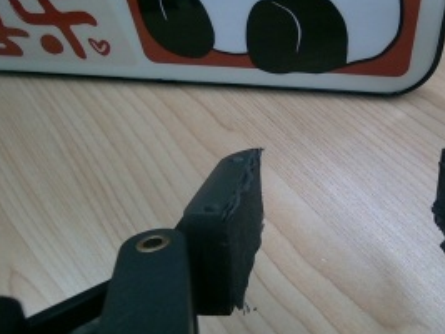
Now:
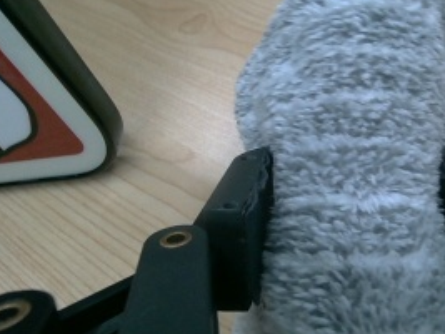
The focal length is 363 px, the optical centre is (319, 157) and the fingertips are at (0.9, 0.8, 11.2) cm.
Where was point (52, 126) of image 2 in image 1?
[400, 51]
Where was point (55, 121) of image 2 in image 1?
[406, 48]
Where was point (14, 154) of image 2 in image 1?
[350, 67]
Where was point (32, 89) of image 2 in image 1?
[415, 19]
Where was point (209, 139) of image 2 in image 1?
out of view
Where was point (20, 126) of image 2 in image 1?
[377, 46]
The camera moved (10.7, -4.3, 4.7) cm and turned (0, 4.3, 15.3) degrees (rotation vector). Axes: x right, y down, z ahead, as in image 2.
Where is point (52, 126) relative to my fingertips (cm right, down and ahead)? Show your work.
Match in image 1: (400, 51)
Lens distortion: small
Without the rotation = (400, 51) rotated by (0, -4.3, -15.3) degrees = (342, 38)
Disparity in x = 342 − 52 = 290 px
Pixels from centre = 342 − 319 = 23 px
Depth = (focal length × move right − pixels from centre × move ahead) / disparity = (363 × 10.7 − 23 × 4.7) / 290 = (3884.1 − 108.1) / 290 = 3776 / 290 = 13.0 cm
Right of the camera ≈ -9.7 cm
Down from the camera ≈ -1.2 cm
Offset = (right, down, depth) − fingertips = (-9.7, -1.2, 13.0) − (0.9, 0.8, 11.2) = (-10.6, -2.0, 1.8) cm
If I closed now, would that point be between the fingertips? no
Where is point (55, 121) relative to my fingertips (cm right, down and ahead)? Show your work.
Match in image 1: (406, 48)
Lens distortion: small
Without the rotation = (406, 48) rotated by (0, -4.3, -15.3) degrees = (347, 34)
Disparity in x = 347 − 55 = 292 px
Pixels from centre = 347 − 319 = 28 px
Depth = (focal length × move right − pixels from centre × move ahead) / disparity = (363 × 10.7 − 28 × 4.7) / 292 = (3884.1 − 131.6) / 292 = 3752.5 / 292 = 12.9 cm
Right of the camera = (x − centre x) × depth / focal length = (55 − 319) × 12.9 / 363 = -9.4 cm
Down from the camera = (y − centre y) × depth / focal length = (121 − 157) × 12.9 / 363 = -1.3 cm
Offset = (right, down, depth) − fingertips = (-9.4, -1.3, 12.9) − (0.9, 0.8, 11.2) = (-10.3, -2.1, 1.7) cm
If I closed now, would that point be between the fingertips? no
